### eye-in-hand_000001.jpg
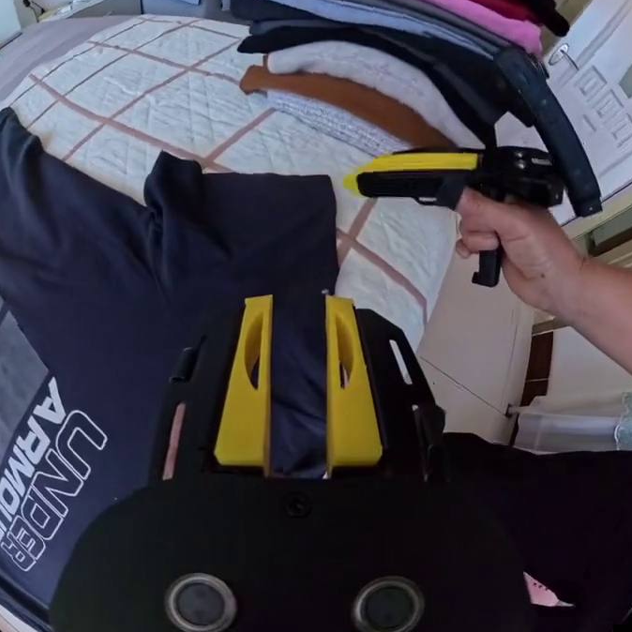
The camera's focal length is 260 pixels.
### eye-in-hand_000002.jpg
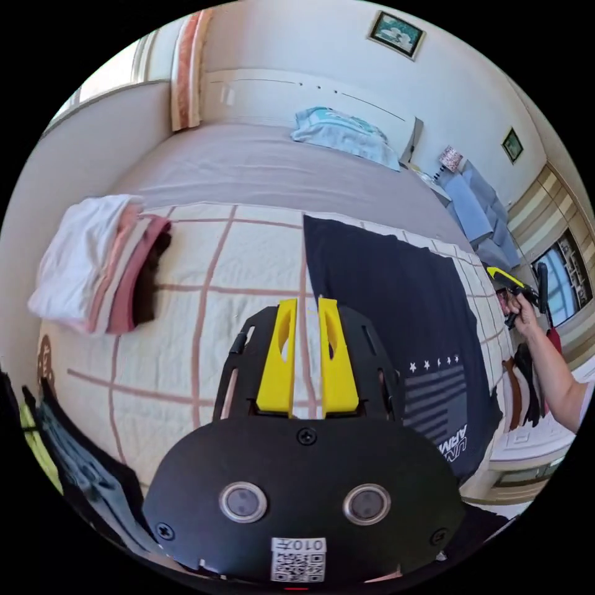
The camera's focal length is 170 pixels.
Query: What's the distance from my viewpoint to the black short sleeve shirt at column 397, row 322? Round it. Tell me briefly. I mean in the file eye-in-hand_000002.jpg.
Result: Depth: 35 cm.
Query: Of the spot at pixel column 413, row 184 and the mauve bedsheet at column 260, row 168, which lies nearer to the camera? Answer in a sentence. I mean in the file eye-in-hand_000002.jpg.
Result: The mauve bedsheet at column 260, row 168 is in front.
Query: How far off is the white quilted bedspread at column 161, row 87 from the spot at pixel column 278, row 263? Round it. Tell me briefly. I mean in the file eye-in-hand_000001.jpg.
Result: 47 cm or so.
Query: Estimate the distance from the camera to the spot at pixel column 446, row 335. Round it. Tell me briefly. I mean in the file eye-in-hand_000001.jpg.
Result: Estimated at 121 cm.
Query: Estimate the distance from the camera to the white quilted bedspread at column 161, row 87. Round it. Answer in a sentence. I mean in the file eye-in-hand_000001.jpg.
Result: The camera is 34 cm from the white quilted bedspread at column 161, row 87.
